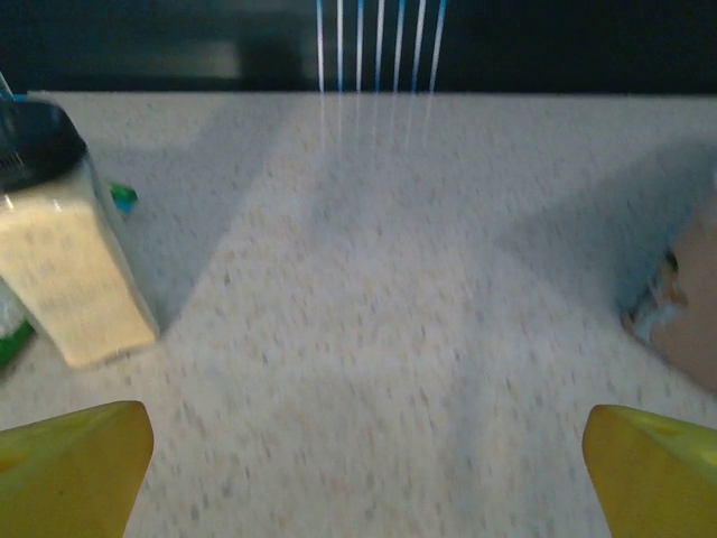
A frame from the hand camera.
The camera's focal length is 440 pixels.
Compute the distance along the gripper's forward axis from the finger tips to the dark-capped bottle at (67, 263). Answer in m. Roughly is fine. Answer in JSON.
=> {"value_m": 0.07}
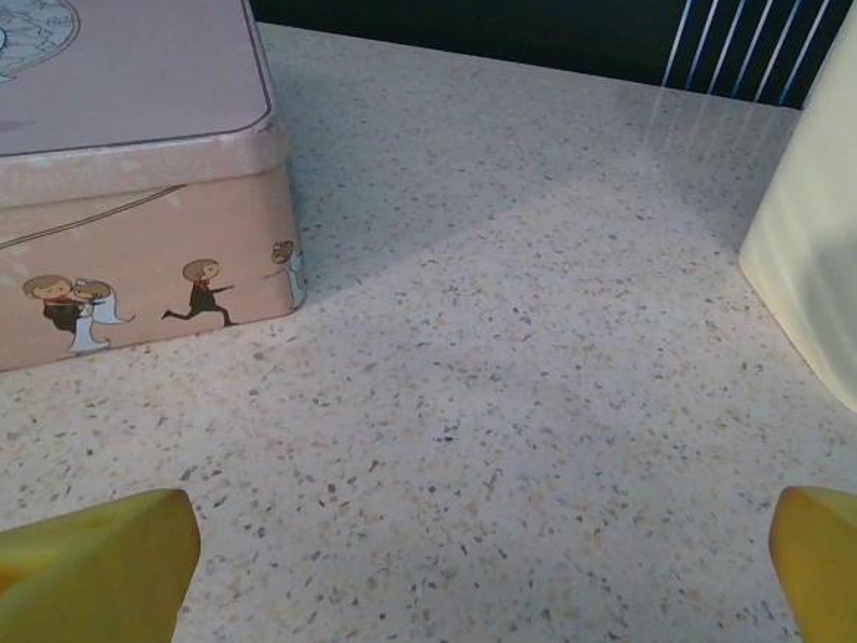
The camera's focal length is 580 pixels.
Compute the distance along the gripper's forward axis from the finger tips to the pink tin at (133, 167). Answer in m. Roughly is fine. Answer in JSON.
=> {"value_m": 0.11}
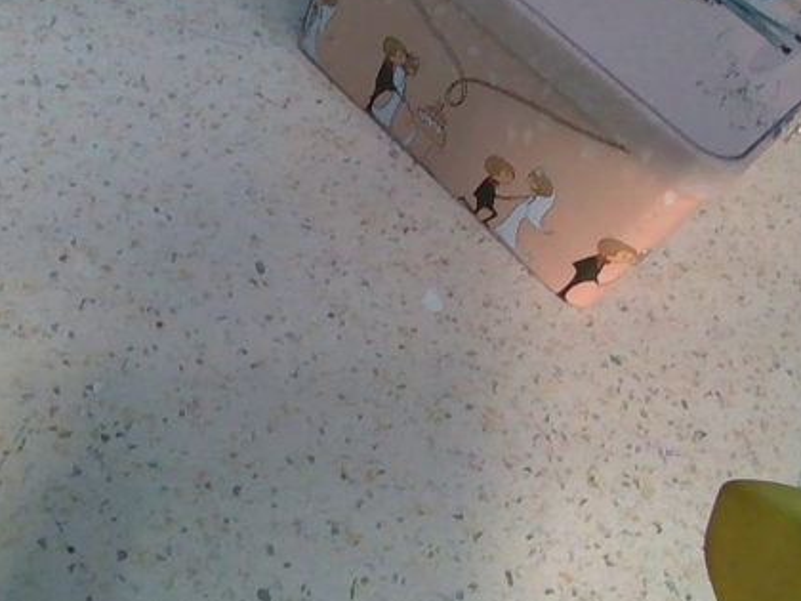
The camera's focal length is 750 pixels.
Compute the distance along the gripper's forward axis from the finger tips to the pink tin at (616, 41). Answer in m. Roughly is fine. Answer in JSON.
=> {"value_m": 0.18}
